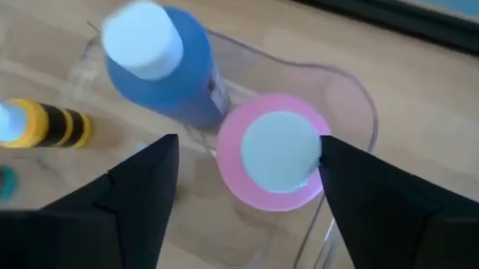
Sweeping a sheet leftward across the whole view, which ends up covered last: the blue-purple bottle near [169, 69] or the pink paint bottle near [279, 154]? the blue-purple bottle
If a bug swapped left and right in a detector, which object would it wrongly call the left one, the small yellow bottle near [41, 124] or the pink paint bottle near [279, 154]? the pink paint bottle
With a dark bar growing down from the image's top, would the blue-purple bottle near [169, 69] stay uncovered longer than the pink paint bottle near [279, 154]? no
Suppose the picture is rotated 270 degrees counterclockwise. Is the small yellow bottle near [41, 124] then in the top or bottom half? top
